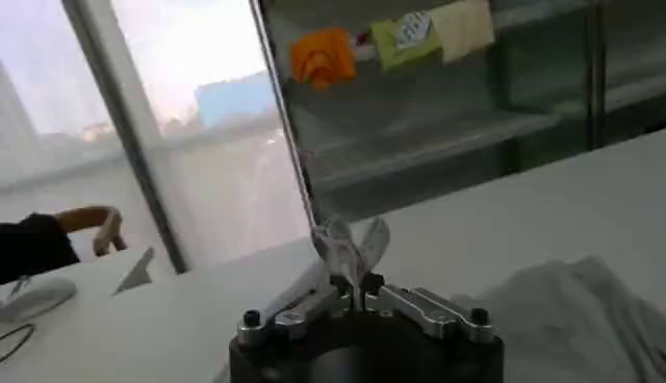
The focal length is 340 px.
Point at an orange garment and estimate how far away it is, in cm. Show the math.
Location: (323, 55)
Endpoints: (292, 67), (352, 52)
Span in pixels = sqrt((352 - 292)^2 + (67 - 52)^2) = 62 px
Actual span: about 18.2 cm
Distance from the camera = focal length * actual span / span in pixels = 340 * 18.2 / 62 = 99.8 cm
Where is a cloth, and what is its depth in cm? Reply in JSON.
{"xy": [581, 331], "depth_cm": 27.1}
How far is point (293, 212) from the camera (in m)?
1.71
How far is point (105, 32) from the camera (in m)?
1.43
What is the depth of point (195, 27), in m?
1.45
